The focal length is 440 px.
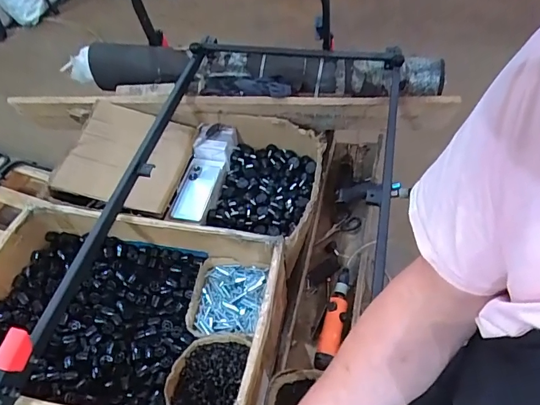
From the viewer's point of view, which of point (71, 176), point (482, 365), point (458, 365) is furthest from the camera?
point (71, 176)

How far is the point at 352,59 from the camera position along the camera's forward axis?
0.996 meters

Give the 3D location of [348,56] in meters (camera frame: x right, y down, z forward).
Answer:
(0.181, -0.335, 1.009)

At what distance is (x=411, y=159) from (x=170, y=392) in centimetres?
77.0

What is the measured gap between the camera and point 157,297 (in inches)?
33.39

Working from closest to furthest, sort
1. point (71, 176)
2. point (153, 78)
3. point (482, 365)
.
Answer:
point (482, 365), point (71, 176), point (153, 78)

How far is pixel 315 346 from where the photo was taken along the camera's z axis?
870 mm

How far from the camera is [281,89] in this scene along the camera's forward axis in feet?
3.357

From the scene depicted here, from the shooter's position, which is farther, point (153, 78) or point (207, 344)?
point (153, 78)

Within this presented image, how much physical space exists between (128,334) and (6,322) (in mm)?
218

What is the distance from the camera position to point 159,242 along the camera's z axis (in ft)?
2.852

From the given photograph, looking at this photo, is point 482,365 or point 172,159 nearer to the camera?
point 482,365

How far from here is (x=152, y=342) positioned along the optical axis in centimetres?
80.6

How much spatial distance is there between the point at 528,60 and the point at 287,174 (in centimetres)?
78.2

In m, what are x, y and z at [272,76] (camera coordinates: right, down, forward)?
(0.006, -0.308, 1.067)

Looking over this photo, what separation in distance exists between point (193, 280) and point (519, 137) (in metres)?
0.687

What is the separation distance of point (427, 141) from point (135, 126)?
0.720 m

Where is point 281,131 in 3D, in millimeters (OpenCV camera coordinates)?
(27, -170, 1042)

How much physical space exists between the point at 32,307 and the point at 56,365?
0.124m

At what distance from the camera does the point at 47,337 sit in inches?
30.48

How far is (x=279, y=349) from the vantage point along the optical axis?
82.2 centimetres

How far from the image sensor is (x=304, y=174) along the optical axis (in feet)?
3.377

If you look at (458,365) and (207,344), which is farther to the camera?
(207,344)
